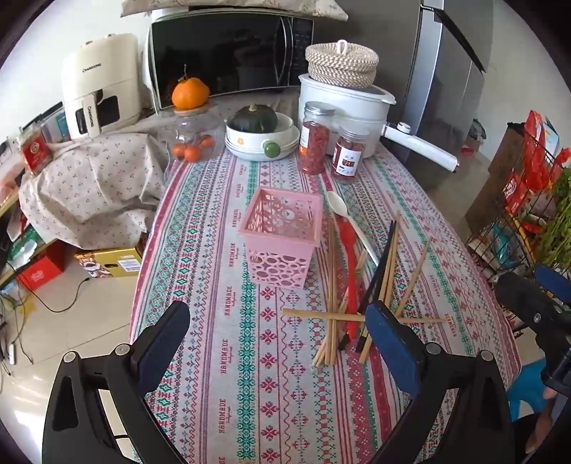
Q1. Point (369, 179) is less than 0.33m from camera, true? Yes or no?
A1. no

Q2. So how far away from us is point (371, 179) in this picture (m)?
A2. Approximately 0.452m.

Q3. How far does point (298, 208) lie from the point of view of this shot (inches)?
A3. Around 10.1in.

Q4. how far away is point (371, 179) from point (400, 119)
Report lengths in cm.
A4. Around 30.0cm, point to point.

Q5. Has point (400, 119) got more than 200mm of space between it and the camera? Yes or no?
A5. yes

